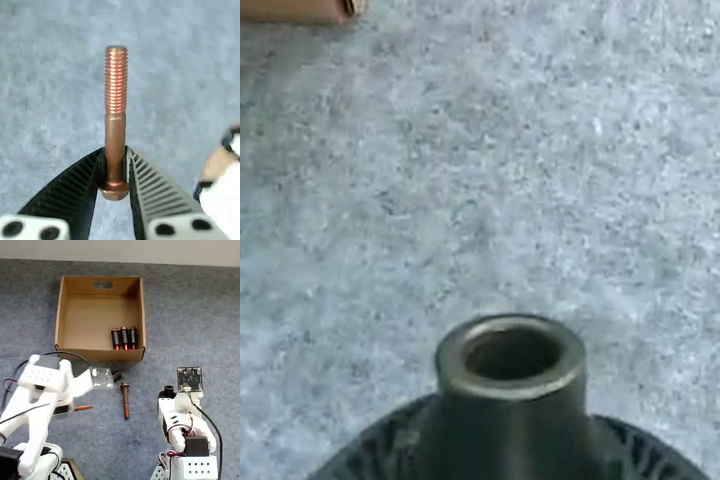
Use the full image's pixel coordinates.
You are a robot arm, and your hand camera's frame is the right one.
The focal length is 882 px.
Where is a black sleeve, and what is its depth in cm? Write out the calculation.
Location: (510, 403)
Endpoints: (420, 476), (596, 443)
Size in the image = sqrt((596 - 420)**2 + (476 - 443)**2) = 179 px
Actual size ~ 2.2 cm
Distance = focal length * actual size / size in the image = 882 * 2.2 / 179 = 10.8 cm
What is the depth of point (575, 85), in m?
0.183
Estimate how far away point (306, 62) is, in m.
0.184
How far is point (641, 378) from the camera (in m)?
0.163
